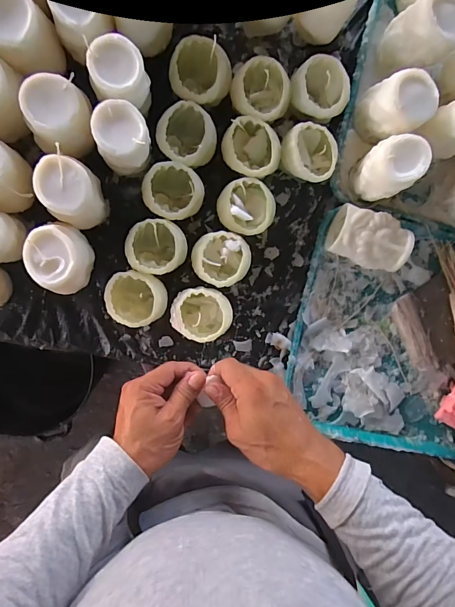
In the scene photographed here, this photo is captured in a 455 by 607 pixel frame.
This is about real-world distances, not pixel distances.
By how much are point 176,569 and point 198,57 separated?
52.8 cm

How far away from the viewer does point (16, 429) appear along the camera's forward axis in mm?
860

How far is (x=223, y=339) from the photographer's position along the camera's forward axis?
556 millimetres

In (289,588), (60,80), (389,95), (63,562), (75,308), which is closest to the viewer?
(289,588)

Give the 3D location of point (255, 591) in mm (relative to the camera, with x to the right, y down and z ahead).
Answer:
(19, 189, 246)

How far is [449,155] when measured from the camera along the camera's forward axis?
0.513m

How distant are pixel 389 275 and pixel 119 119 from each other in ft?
1.422

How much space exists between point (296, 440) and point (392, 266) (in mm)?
309

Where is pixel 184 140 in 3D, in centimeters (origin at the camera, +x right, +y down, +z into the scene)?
(-5.7, -21.8, 50.2)

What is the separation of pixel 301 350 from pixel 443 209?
0.305 m

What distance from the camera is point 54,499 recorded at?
0.337m

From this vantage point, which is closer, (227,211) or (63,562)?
(63,562)

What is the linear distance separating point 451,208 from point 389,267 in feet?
0.430

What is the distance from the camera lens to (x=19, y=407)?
0.857 metres

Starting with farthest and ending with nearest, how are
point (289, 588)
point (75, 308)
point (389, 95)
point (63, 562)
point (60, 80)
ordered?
point (75, 308), point (389, 95), point (60, 80), point (63, 562), point (289, 588)

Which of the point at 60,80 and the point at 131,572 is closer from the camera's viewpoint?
the point at 131,572

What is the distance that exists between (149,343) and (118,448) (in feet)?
0.669

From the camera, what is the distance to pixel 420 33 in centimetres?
45.4

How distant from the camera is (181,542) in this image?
29.2cm

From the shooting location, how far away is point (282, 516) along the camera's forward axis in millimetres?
431

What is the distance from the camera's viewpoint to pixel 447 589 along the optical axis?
0.306 meters

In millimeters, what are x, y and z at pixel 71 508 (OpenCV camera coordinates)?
(-136, 179, 328)

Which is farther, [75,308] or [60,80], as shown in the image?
[75,308]
